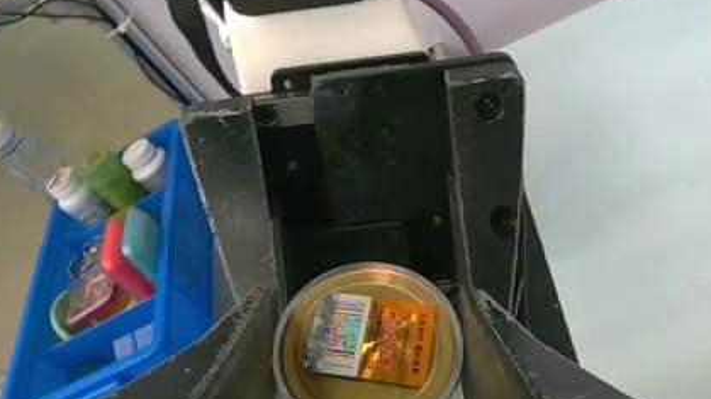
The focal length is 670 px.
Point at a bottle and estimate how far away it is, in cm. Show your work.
Location: (22, 155)
Edges: (6, 170), (33, 137)
Apparent span = √((33 - 6)² + (170 - 137)²) = 43 px
Actual span ≈ 5.4 cm
Depth = focal length × actual span / apparent span = 670 × 5.4 / 43 = 84.1 cm
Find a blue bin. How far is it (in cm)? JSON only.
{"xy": [162, 325], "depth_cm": 60.0}
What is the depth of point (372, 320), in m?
0.142
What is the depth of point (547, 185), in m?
0.598
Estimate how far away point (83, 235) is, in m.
0.822
